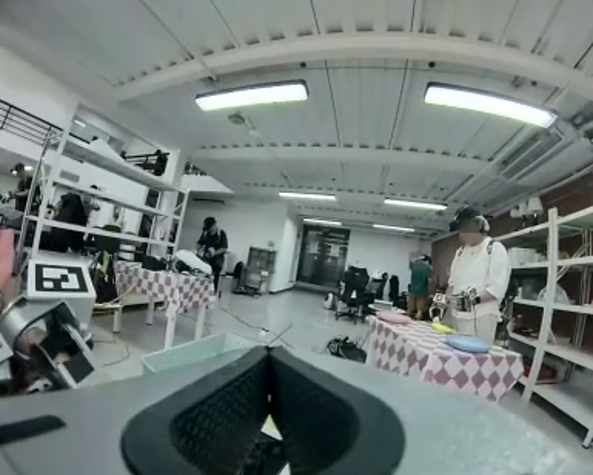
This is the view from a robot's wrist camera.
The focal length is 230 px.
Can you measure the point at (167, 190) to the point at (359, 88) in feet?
Estimated: 10.0 feet.
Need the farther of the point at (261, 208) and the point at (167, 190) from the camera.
It would be the point at (261, 208).
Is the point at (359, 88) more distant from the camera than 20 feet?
no
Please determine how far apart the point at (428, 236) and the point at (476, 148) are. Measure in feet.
approx 11.2 feet
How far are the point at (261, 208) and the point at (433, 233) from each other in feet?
Approximately 14.6 feet.
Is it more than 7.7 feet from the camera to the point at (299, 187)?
yes
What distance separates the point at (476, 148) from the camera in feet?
The depth is 8.5 feet.
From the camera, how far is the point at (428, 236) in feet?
I'd say 18.5 feet.
